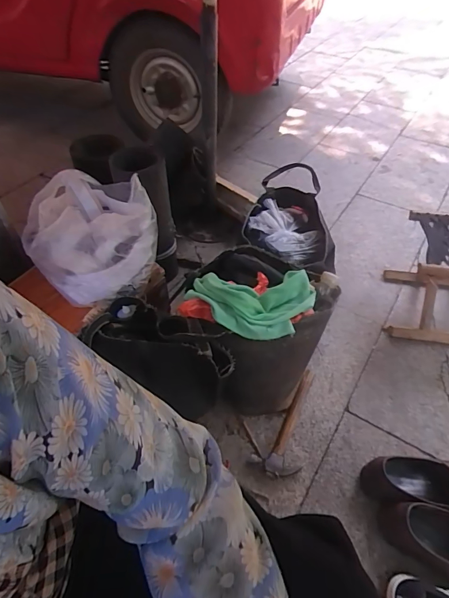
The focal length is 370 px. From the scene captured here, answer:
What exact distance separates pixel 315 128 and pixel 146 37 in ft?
2.888

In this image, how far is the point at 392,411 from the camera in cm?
85.8

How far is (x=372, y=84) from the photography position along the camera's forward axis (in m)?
2.208

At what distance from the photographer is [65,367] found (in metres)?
0.212

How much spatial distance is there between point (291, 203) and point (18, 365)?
3.178 ft

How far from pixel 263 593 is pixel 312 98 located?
2372 millimetres

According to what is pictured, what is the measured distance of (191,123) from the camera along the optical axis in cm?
165.3

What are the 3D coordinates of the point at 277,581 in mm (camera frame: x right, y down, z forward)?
(43, 230, 300)

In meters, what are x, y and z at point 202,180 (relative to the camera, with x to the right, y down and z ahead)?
(-0.072, -0.385, 1.193)

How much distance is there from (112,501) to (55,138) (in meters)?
2.209

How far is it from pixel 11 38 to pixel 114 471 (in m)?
2.119

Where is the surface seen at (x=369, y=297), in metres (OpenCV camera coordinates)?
(0.433, -0.004, 1.096)

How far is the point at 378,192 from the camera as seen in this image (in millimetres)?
1450

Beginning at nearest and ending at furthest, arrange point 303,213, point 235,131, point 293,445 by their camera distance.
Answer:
point 293,445
point 303,213
point 235,131

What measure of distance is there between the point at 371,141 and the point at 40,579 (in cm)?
192.2

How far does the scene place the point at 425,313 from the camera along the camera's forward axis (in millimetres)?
994

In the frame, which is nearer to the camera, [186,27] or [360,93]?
[186,27]

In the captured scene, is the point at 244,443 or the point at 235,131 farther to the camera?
the point at 235,131

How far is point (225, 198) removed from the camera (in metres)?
1.230

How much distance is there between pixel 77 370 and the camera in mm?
223

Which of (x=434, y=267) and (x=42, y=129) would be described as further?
(x=42, y=129)

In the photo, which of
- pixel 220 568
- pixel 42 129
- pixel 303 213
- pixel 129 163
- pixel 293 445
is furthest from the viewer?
pixel 42 129

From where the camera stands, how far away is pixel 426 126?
1.804 meters
